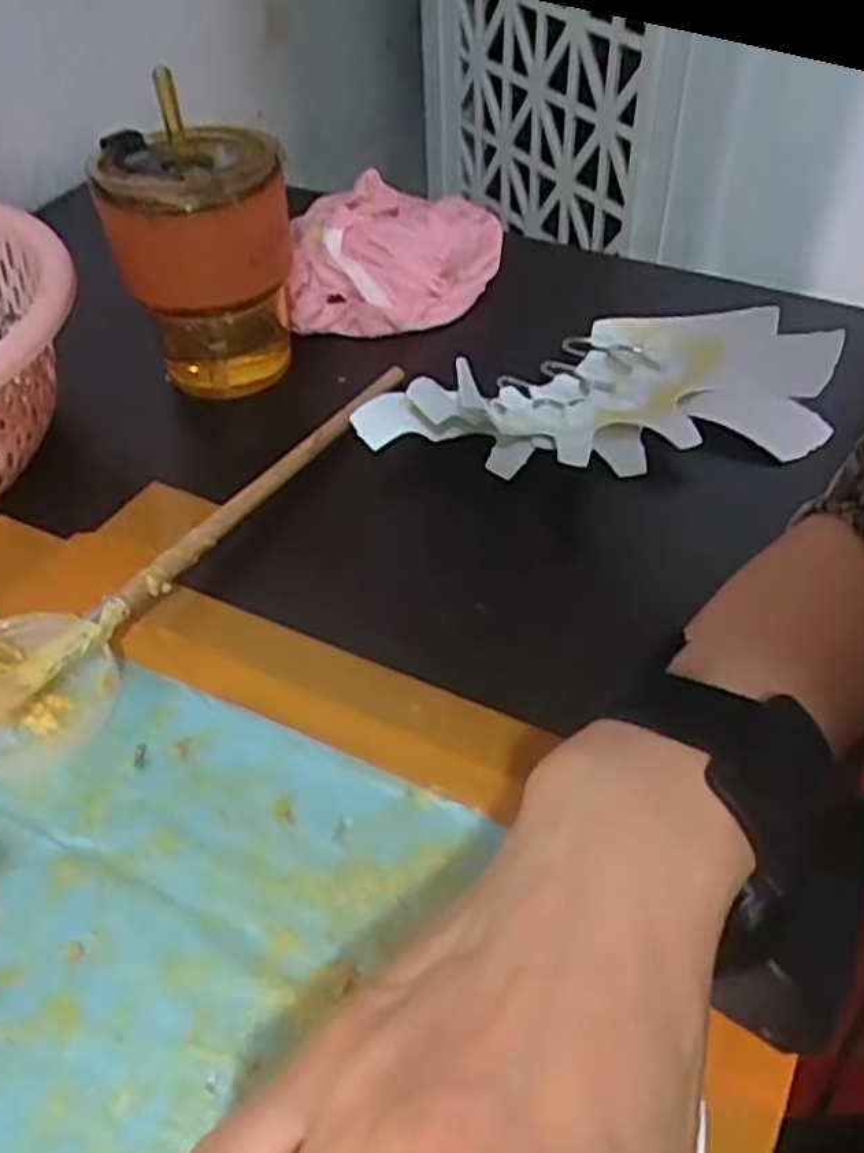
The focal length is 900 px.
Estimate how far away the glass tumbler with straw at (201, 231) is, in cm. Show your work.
Edge pixels: (166, 66), (199, 396)
Actual size ≈ 16.5 cm
Apparent size = sqrt((199 - 166)^2 + (396 - 66)^2) = 332 px
Distance from the camera = focal length * actual size / apparent size = 900 * 16.5 / 332 = 44.7 cm
